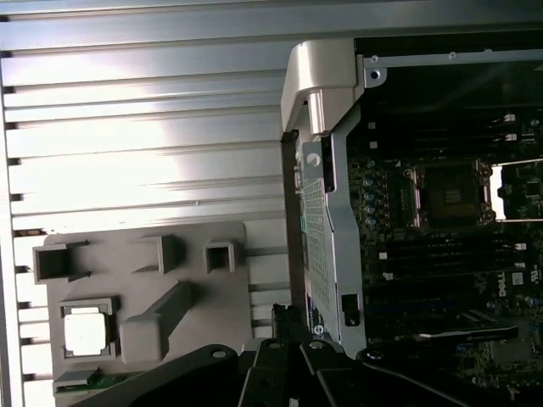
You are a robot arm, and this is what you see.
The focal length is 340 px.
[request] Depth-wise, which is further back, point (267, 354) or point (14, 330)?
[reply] point (14, 330)
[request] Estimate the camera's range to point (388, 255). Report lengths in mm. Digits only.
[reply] 355
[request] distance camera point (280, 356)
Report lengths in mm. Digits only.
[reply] 108
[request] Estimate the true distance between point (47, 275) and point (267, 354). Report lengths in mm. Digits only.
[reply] 316
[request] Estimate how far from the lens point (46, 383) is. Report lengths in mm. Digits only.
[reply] 367
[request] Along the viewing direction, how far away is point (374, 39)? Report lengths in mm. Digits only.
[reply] 208
